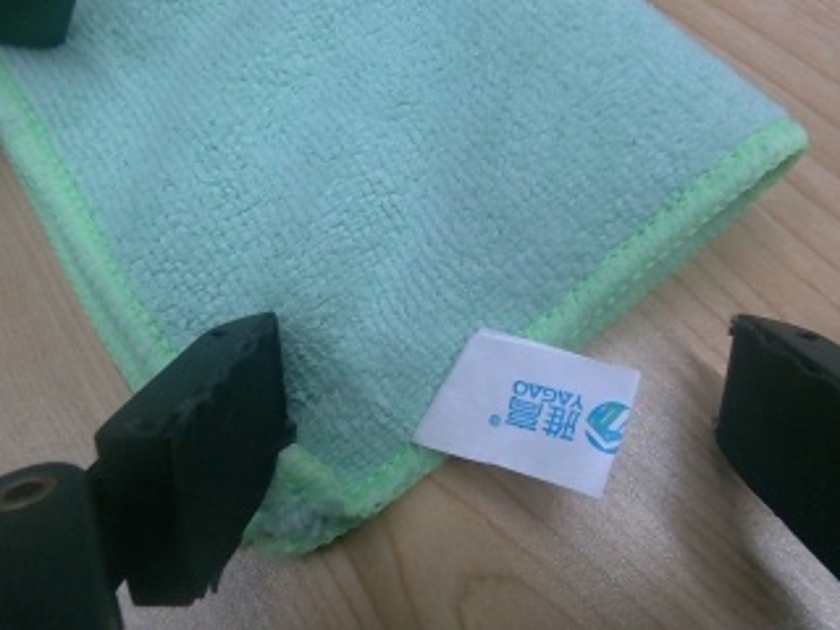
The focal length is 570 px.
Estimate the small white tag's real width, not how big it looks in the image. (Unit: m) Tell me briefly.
About 0.020 meters.

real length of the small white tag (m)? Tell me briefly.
Maybe 0.029 meters.

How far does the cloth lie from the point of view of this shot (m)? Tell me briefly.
Maybe 0.099 meters.

